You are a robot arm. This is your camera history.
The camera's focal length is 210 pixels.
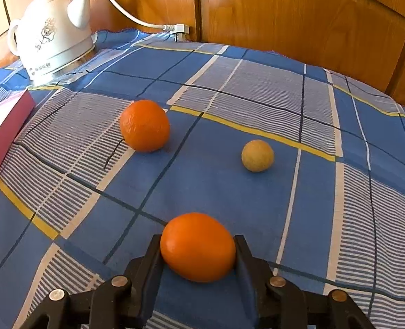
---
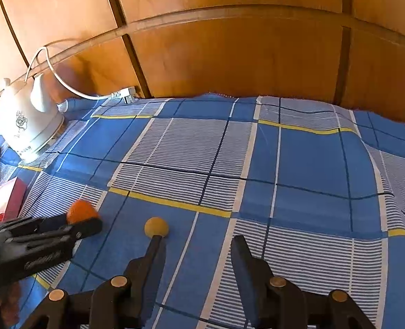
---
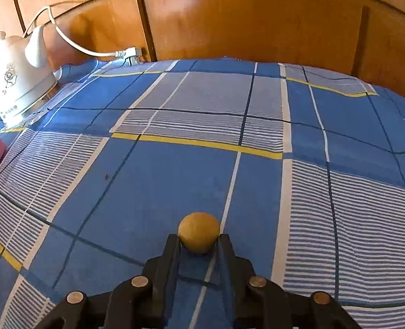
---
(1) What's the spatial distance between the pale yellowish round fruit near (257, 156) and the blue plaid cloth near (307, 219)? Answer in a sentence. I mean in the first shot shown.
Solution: It comes to 6 cm.
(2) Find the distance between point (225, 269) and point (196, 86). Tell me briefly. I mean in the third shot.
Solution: Estimated: 23 cm.
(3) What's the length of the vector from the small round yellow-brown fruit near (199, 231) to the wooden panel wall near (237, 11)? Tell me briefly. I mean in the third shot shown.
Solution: Estimated: 34 cm.
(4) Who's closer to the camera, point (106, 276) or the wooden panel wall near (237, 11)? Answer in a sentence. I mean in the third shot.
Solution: Point (106, 276) is nearer the lens.
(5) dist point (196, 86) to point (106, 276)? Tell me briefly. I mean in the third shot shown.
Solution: About 23 cm apart.
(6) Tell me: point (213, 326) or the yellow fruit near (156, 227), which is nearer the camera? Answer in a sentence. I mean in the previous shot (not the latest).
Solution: Point (213, 326) is nearer the lens.
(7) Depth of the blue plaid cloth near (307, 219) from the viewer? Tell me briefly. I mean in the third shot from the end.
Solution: About 13 cm.
